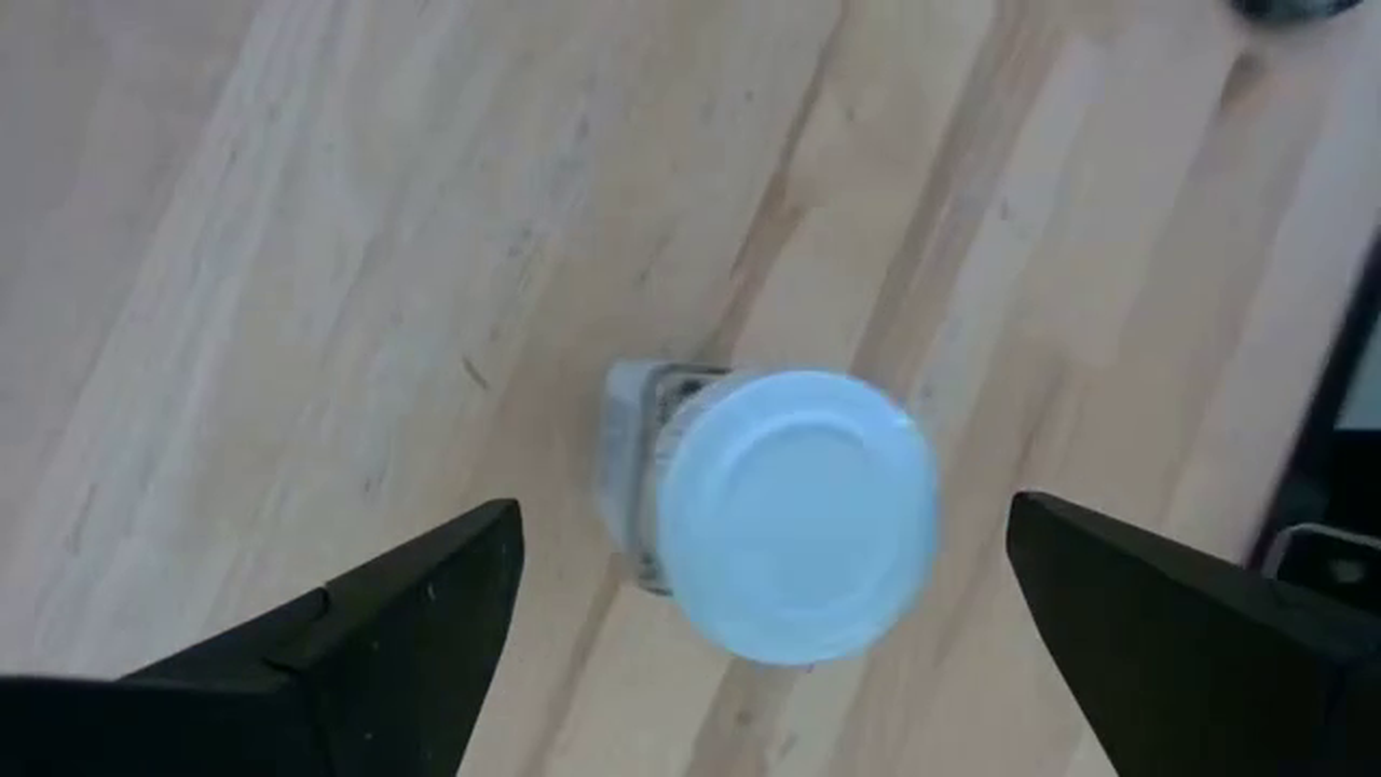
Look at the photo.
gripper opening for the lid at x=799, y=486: 43 mm
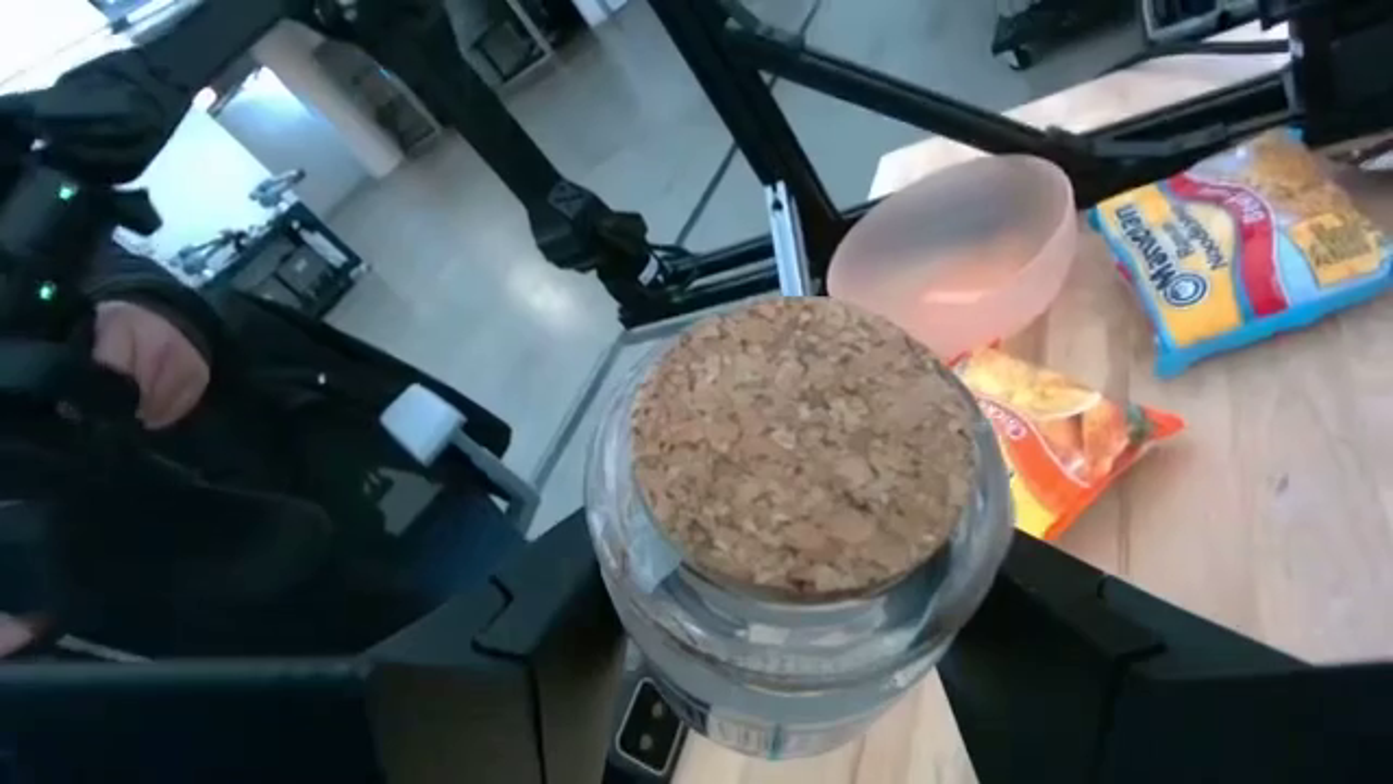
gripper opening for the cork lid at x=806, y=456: 33 mm
